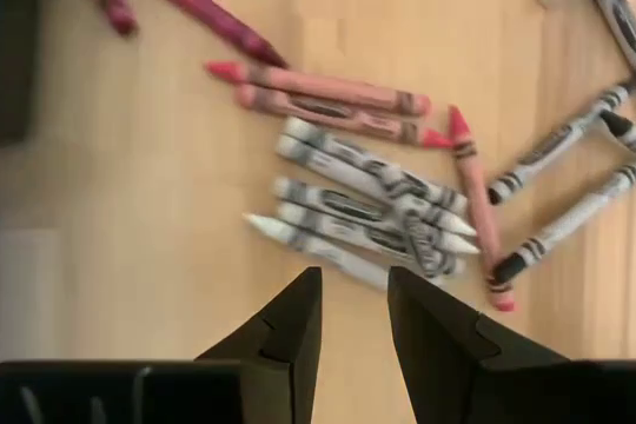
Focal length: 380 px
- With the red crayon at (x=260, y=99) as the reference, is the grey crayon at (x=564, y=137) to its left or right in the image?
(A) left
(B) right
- (B) right
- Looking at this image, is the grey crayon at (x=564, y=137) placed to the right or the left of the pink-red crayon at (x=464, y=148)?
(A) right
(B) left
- (A) right
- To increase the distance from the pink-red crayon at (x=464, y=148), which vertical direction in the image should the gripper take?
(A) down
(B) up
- (A) down
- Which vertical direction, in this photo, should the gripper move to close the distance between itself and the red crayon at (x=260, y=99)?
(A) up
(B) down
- (A) up
